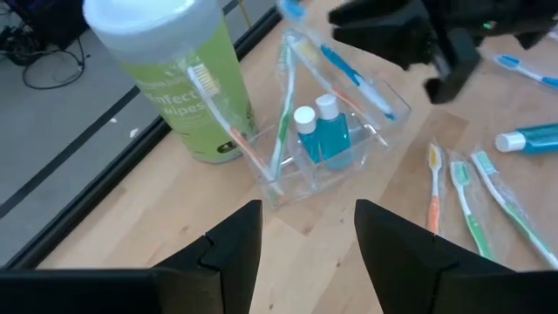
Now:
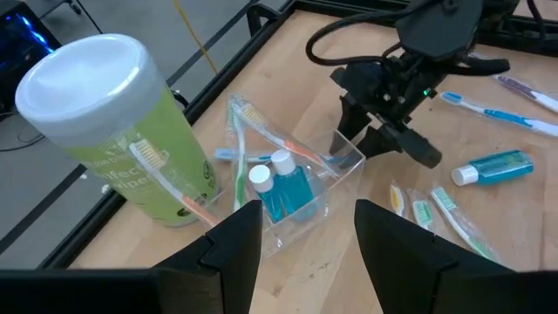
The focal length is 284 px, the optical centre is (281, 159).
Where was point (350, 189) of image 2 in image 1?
[389, 142]
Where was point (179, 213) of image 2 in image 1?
[219, 149]
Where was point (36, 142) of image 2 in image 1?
[71, 82]
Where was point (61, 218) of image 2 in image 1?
[92, 157]
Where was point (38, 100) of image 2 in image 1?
[107, 12]
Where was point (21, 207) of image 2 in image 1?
[57, 143]
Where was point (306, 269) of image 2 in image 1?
[337, 213]
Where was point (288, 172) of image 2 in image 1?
[331, 117]
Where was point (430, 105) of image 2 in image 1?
[483, 69]
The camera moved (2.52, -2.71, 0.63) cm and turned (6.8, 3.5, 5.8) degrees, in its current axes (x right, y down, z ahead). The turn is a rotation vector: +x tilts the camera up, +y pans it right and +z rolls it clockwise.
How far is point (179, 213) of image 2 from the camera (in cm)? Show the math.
Match in image 1: (219, 149)
Lens distortion: small
Without the rotation = (219, 149) rotated by (-6.8, -3.5, -5.8) degrees = (201, 190)
Disparity in y = 190 - 213 = -23 px
Pixels from centre = 190 - 159 = 31 px
Depth = (focal length * move down - pixels from centre * move ahead) / disparity = (284 * (-2.71) - 31 * 0.63) / (-23) = (-769.64 - 19.53) / (-23) = -789.17 / (-23) = 34.3 cm
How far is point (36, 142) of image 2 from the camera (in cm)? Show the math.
Match in image 1: (71, 82)
Lens distortion: small
Without the rotation = (71, 82) rotated by (-6.8, -3.5, -5.8) degrees = (42, 137)
Disparity in x = 42 - 36 = 6 px, too small to triangulate
Depth by eye ≈ 167.3 cm
